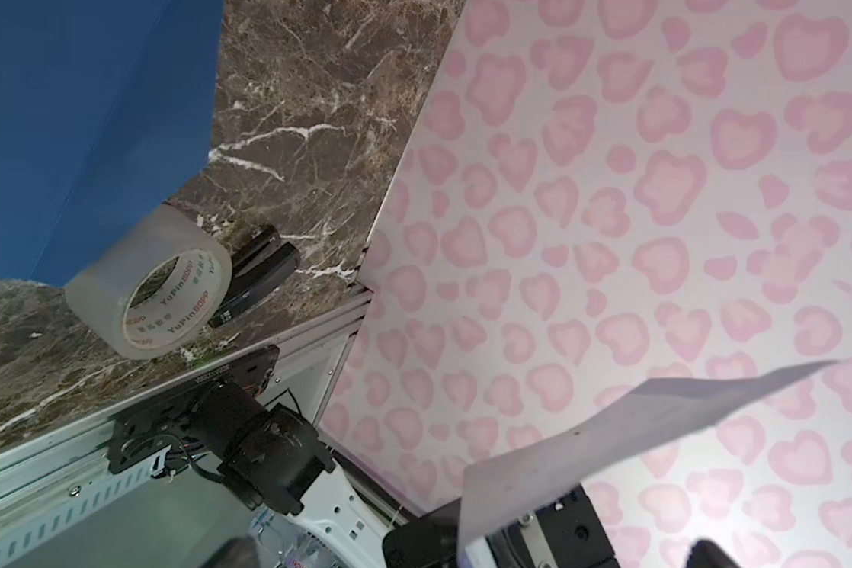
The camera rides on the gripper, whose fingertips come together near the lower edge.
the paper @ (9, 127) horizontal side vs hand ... left
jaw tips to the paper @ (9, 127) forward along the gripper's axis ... 20.5 cm
